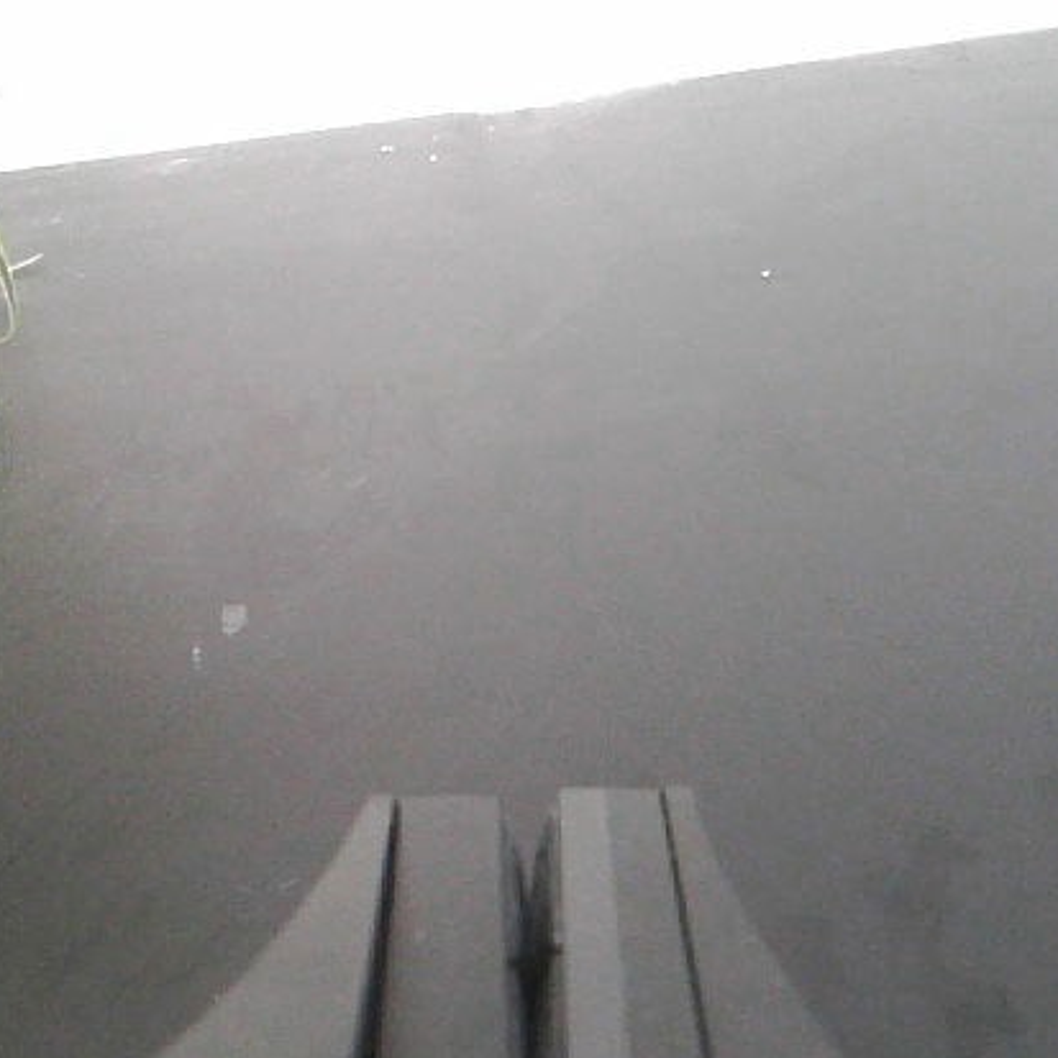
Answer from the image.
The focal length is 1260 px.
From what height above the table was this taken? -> 22.0 cm
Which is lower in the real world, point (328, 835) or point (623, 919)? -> point (328, 835)
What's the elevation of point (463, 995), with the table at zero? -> 14.4 cm
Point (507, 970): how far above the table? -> 14.3 cm
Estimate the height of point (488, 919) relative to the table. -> 14.2 cm
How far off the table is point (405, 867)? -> 14.1 cm
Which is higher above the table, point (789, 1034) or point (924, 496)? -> point (789, 1034)
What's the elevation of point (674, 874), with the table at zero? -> 14.1 cm
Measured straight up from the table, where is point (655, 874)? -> 14.1 cm
